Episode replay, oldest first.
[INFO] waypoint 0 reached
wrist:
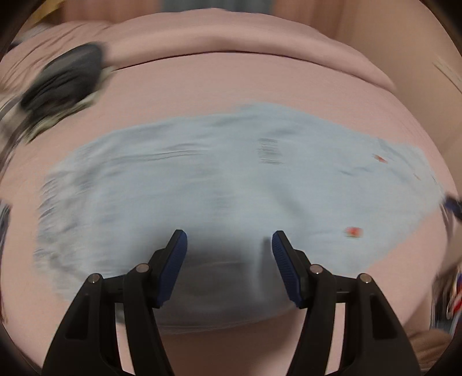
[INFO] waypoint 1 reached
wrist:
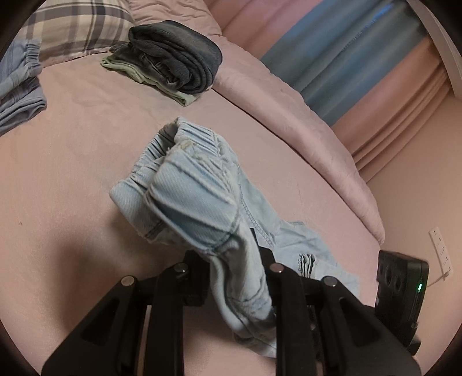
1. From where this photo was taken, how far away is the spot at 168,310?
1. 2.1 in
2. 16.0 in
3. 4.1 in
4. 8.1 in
1
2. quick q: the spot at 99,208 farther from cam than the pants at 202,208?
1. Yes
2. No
1
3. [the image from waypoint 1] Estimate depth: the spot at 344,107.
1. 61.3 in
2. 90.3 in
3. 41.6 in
3
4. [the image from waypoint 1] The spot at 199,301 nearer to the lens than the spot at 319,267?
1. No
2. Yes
2
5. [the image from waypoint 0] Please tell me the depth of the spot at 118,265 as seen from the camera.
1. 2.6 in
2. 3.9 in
2
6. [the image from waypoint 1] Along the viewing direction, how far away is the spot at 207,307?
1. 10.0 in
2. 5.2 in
2
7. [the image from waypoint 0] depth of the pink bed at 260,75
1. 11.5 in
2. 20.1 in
1
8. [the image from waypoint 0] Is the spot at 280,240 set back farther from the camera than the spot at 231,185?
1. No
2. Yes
1
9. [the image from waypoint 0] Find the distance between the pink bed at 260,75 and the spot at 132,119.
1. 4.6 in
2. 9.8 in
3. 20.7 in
2
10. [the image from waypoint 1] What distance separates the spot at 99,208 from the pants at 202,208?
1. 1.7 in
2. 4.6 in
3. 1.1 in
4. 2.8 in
2
